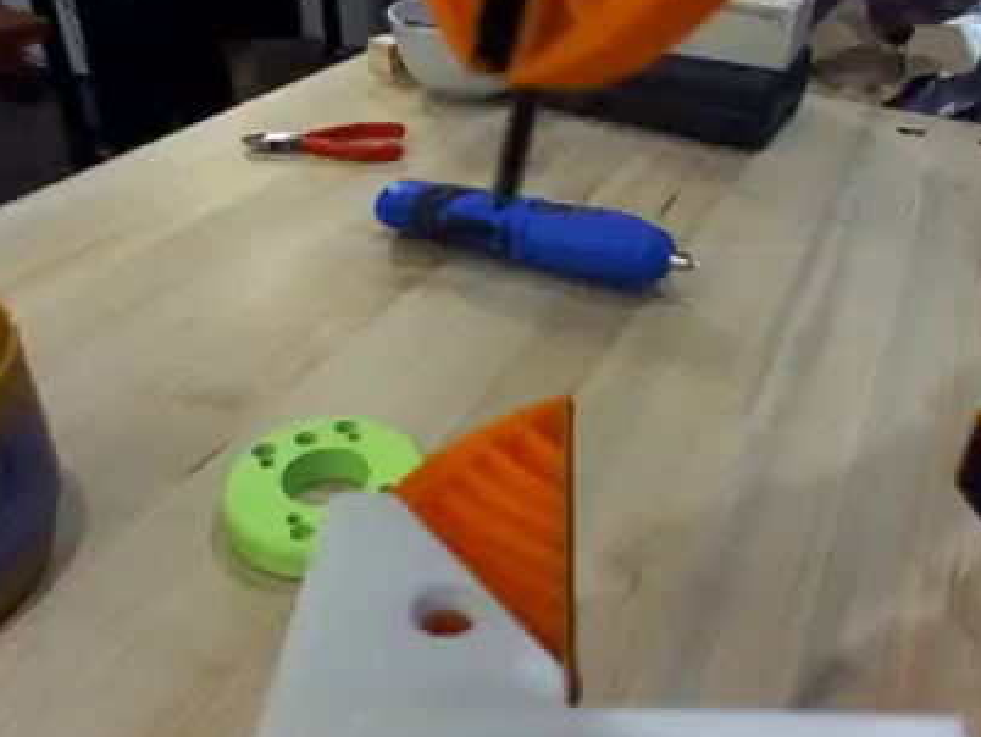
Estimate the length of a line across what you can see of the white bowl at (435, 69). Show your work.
True size ≈ 12.2 cm
Edge pixels: (389, 8), (476, 97)
Size in pixels = √((476 - 389)² + (97 - 8)²) = 124 px
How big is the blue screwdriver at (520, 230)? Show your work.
True size ≈ 21.9 cm
Edge pixels: (376, 202), (697, 266)
Size in pixels = √((697 - 376)² + (266 - 202)²) = 327 px
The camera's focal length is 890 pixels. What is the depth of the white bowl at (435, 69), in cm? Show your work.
Distance from the camera = focal length × true size / size in pixels = 890 × 12.2 / 124 = 87.6 cm
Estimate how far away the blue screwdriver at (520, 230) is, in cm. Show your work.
Distance from the camera = focal length × true size / size in pixels = 890 × 21.9 / 327 = 59.6 cm
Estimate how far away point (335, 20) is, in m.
2.669
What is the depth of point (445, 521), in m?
0.157
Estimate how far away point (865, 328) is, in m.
0.549
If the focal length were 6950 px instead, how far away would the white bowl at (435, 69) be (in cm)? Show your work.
Distance from the camera = focal length × true size / size in pixels = 6950 × 12.2 / 124 = 683.8 cm
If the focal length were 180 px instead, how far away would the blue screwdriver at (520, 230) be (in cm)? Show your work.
Distance from the camera = focal length × true size / size in pixels = 180 × 21.9 / 327 = 12.1 cm
